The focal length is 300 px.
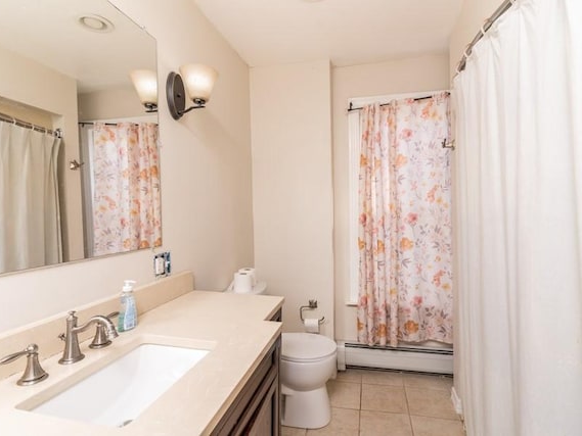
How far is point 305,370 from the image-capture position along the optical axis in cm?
172

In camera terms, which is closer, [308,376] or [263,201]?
[308,376]

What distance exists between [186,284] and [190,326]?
47 cm

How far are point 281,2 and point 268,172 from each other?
3.88 ft

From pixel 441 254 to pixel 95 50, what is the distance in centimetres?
236

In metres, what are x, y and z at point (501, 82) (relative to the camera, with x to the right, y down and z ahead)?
(0.76, -0.49, 1.04)

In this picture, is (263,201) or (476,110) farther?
(263,201)

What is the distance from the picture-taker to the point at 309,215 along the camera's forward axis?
2.43 meters

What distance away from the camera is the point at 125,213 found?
1254mm

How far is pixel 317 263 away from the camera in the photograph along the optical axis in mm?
2418

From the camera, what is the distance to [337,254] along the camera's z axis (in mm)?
2531

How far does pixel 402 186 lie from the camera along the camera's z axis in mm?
2287

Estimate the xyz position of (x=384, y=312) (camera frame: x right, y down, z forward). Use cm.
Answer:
(74, 75, 231)

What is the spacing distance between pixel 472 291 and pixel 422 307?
1.00 metres

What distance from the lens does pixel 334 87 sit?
2516mm

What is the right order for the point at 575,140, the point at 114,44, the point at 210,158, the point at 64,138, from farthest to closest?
the point at 210,158 → the point at 114,44 → the point at 64,138 → the point at 575,140

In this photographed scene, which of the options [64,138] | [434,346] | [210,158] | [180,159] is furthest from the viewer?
[434,346]

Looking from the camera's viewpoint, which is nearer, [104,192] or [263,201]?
[104,192]

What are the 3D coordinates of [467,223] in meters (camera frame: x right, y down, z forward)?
(0.87, 0.02, 1.41)

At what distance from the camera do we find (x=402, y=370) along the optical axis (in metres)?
2.38

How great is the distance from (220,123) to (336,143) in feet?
3.31

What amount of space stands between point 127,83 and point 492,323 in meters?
1.78

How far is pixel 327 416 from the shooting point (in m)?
1.84
